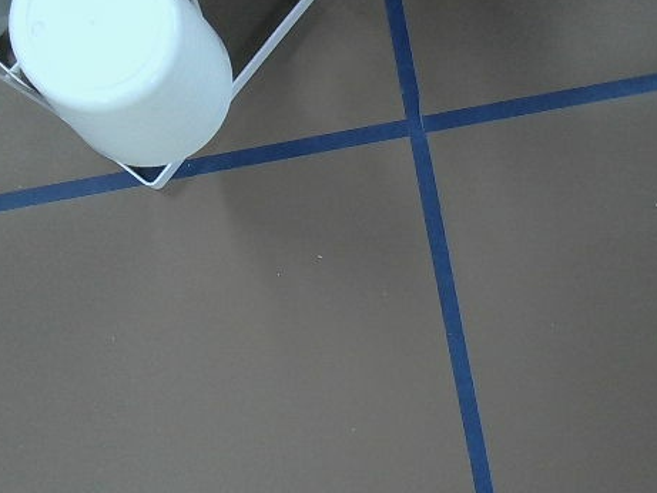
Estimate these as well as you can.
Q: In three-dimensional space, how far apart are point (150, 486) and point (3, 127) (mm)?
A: 223mm
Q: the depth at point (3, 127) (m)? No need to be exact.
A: 0.38m
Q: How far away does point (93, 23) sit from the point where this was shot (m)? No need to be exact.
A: 0.22m
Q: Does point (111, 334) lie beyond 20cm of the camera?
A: Yes
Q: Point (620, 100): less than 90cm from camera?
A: Yes
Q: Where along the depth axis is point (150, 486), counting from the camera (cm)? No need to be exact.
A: 37cm
